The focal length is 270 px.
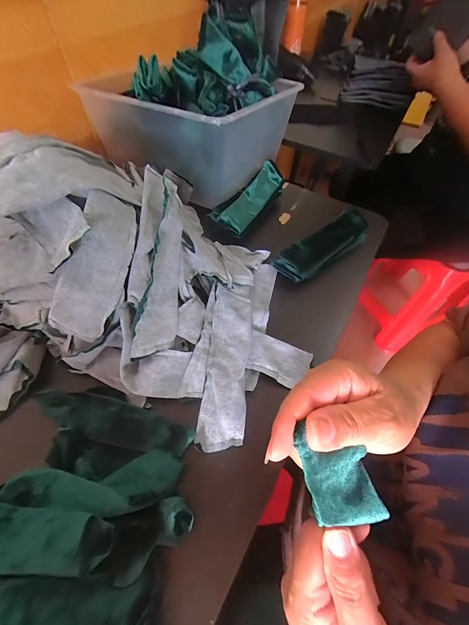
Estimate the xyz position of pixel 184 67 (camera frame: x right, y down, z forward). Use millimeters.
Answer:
(-77, -374, 408)

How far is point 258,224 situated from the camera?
0.645 m

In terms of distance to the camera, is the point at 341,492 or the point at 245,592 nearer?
the point at 341,492

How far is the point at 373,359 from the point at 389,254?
0.650 meters

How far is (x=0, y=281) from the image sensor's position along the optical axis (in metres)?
0.256

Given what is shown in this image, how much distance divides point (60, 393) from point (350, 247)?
45.4 cm

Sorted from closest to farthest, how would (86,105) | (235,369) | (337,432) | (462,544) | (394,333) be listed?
(337,432) < (462,544) < (235,369) < (86,105) < (394,333)

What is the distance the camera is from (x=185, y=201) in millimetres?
456

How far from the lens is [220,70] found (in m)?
0.479

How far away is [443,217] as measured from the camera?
742mm

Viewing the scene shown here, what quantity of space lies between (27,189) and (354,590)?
36.4 centimetres

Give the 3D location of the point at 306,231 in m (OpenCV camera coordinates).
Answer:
(0.173, -0.194, 0.636)

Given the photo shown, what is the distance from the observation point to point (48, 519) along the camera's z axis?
204 millimetres

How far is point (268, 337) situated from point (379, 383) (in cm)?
17.3

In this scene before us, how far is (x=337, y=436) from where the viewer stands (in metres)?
0.153

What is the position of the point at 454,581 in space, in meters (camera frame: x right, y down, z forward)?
(0.139, 0.170, 0.168)

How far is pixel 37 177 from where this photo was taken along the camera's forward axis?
227mm

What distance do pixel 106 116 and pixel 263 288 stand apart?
1.301ft

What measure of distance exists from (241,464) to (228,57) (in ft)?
2.065

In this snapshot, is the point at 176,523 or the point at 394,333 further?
the point at 394,333

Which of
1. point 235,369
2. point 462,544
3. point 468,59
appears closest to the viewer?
point 462,544

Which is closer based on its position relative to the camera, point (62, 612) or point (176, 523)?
point (62, 612)

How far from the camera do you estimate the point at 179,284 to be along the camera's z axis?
0.331m
